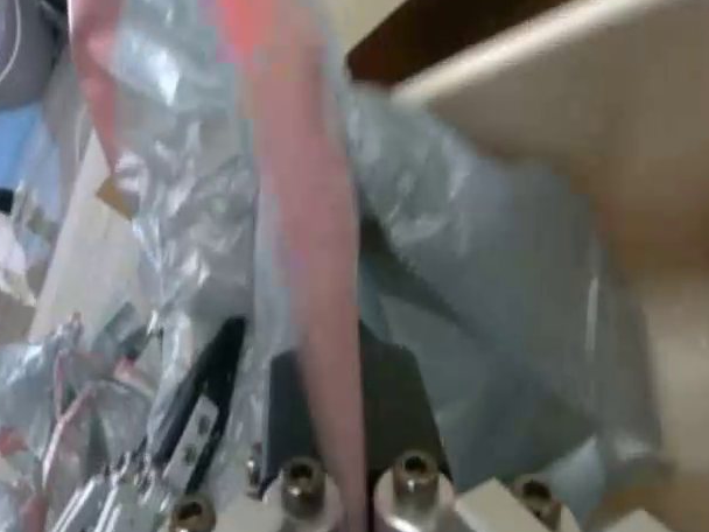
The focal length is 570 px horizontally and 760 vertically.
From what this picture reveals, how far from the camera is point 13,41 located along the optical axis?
4743 mm

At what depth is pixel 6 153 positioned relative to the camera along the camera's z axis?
4897 mm

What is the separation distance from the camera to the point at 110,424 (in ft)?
3.181

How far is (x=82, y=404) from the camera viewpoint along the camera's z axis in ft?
3.119

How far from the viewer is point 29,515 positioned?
826mm

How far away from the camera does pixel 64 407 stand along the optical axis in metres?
0.982
